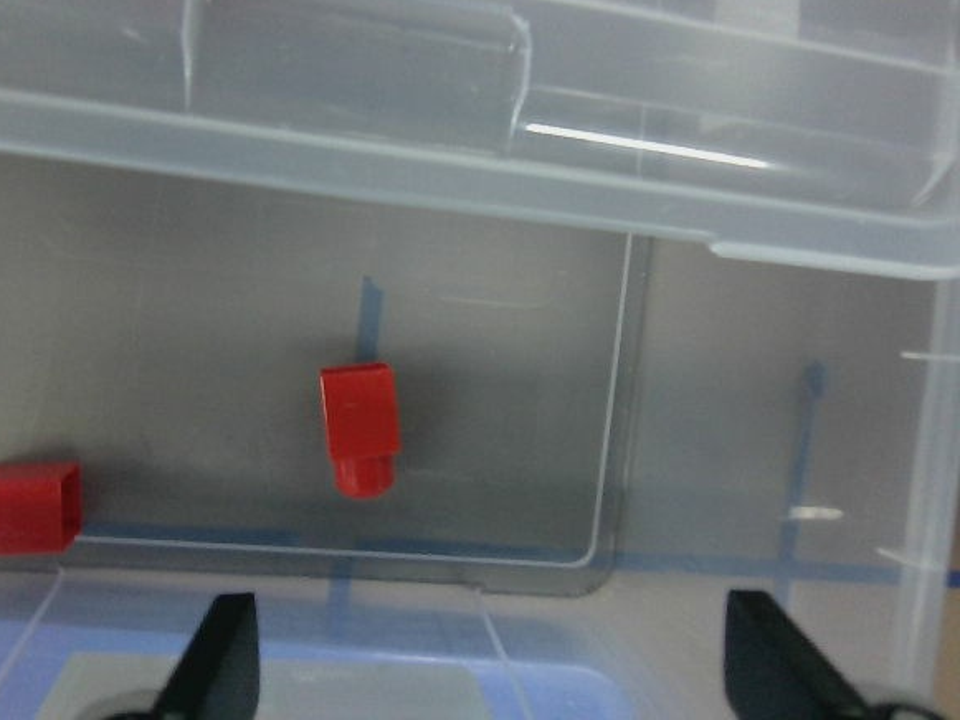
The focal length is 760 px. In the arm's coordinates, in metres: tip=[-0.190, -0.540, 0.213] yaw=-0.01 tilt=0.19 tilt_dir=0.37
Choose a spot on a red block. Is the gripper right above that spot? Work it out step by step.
Red block: at (359, 402)
Going straight down, the gripper lands at: (396, 446)
Offset right in the image: about -0.015 m
Offset up in the image: about 0.020 m
Image right, in the arm's axes = (cos(yaw), sin(yaw)) = (cos(-0.01), sin(-0.01)) = (1.000, -0.010)
Image up, in the arm's axes = (-sin(yaw), cos(yaw)) = (0.010, 1.000)
Move = offset right * image right + offset up * image up = -0.015 * (1.000, -0.010) + 0.020 * (0.010, 1.000) = (-0.015, 0.020) m
Goal = tip + move = (-0.190, -0.540) + (-0.015, 0.020) = (-0.205, -0.520) m
Distance to move = sqrt((-0.015)^2 + 0.020^2) = 0.025 m
Lined up (within 0.02 m)? 0.025 >= 0.02, so no
